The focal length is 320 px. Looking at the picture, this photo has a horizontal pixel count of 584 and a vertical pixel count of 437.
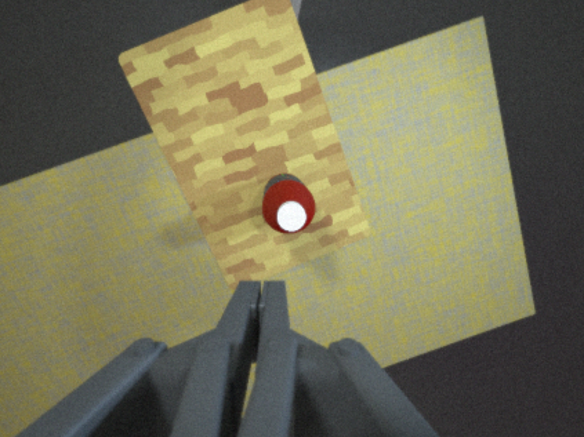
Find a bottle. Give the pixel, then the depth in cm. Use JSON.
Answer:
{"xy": [290, 210], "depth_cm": 33.7}

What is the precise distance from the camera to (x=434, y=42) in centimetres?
47.1

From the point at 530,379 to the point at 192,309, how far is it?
1.790m

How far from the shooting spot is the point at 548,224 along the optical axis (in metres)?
1.365

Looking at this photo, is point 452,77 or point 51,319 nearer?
point 452,77

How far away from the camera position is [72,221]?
0.496 m

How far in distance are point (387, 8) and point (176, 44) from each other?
99.6 centimetres

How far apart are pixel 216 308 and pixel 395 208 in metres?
0.344

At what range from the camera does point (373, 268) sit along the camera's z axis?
1.787 ft

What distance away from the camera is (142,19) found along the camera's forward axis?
1102 millimetres

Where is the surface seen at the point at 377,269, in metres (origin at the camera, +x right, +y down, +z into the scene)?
(0.148, 0.088, 0.546)

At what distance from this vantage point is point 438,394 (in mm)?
1526

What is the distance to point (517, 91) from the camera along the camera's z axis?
1233 millimetres

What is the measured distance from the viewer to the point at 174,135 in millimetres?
475

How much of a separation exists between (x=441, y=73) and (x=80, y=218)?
59.3 cm

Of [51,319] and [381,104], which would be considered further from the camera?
[51,319]

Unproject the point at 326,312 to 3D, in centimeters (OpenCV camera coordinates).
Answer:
(6.2, 16.4, 55.8)
